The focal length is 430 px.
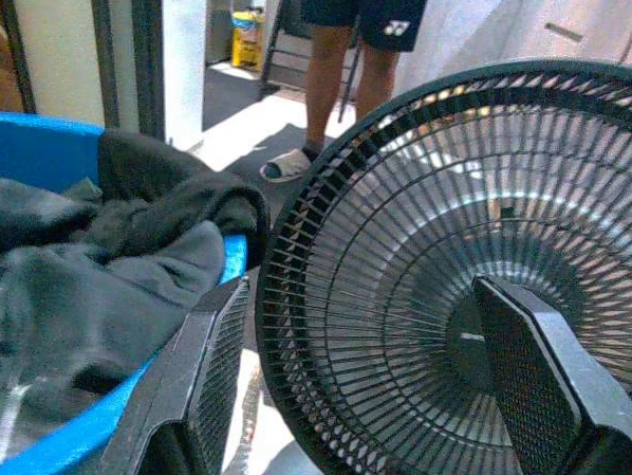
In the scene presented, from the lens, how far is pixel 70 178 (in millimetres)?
351

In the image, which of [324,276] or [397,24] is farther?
[397,24]

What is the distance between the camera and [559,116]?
24.6cm

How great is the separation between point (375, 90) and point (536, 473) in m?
1.25

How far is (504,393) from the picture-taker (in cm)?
9.7

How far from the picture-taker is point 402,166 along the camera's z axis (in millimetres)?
279

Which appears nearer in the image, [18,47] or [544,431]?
[544,431]

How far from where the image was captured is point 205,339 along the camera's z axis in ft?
0.27

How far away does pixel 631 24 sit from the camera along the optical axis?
0.78 metres

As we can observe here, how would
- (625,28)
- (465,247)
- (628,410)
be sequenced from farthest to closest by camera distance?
(625,28)
(465,247)
(628,410)

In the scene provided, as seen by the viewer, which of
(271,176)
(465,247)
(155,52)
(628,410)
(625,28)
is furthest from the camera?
(271,176)

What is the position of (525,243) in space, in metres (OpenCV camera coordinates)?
(0.129, 0.004, 0.261)

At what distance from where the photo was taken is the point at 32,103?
1057mm

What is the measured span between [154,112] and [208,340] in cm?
110.8

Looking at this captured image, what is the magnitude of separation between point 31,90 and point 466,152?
1154 millimetres

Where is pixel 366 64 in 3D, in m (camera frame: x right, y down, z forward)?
(0.144, -0.495, 1.212)

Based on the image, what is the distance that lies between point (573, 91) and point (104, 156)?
1.072 feet

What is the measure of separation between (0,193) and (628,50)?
956 millimetres

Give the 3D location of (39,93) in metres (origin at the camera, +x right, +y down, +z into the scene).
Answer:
(-0.677, -0.352, 1.037)

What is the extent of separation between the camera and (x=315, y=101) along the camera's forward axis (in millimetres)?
1291

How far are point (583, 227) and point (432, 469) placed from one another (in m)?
0.18

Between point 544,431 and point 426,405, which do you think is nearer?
point 544,431

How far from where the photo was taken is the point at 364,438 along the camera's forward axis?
0.30 m
